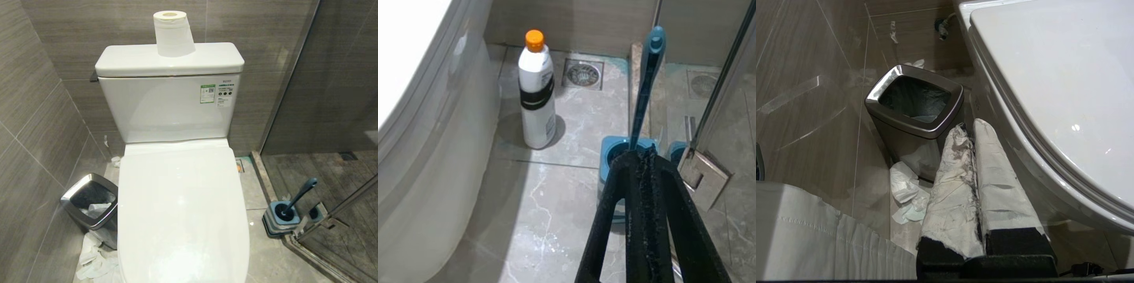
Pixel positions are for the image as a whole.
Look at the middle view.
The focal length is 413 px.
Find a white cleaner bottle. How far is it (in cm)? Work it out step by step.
Position in the image: (536, 100)
Opposite edges: (519, 90), (555, 87)
Size in the image = √((555 - 519)² + (90 - 87)²) = 36 px
Physical size ≈ 7.3 cm
Distance from the camera = focal length · physical size / size in the image = 413 · 7.3 / 36 = 83.7 cm
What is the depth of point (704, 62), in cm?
50.5
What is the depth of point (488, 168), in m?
0.876
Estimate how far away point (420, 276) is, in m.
0.714
